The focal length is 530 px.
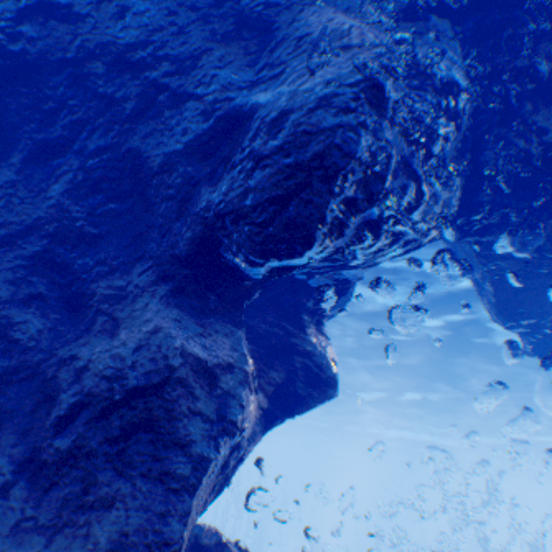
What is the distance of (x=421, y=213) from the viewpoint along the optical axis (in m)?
6.11

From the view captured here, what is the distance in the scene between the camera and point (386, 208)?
5303 millimetres

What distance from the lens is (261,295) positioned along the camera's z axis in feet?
22.8

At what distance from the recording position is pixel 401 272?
52.6 feet

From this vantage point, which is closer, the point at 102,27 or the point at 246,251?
the point at 246,251

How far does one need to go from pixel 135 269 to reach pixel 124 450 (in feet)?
6.47

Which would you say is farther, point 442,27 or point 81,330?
point 442,27

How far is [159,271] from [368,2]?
3.90 m

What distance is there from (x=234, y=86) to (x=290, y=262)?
2.14 meters

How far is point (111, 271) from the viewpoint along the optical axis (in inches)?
225

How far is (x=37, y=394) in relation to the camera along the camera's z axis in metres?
5.11

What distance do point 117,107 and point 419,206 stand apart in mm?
3556

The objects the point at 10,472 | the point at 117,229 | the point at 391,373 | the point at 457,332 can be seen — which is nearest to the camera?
the point at 10,472

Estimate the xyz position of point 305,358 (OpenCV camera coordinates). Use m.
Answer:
(0.34, 1.10, 7.06)

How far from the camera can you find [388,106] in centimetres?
498

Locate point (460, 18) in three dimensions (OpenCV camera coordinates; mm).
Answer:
(2058, -2959, 6669)

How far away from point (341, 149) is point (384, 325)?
1646cm

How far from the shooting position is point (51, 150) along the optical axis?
608 cm

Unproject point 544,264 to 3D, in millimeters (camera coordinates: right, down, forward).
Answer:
(3888, -142, 8562)

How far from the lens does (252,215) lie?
4850 mm

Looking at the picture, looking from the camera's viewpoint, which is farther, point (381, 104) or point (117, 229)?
point (117, 229)

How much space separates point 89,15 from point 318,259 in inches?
156

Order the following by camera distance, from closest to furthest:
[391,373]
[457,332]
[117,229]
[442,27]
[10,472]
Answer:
[10,472], [117,229], [442,27], [457,332], [391,373]
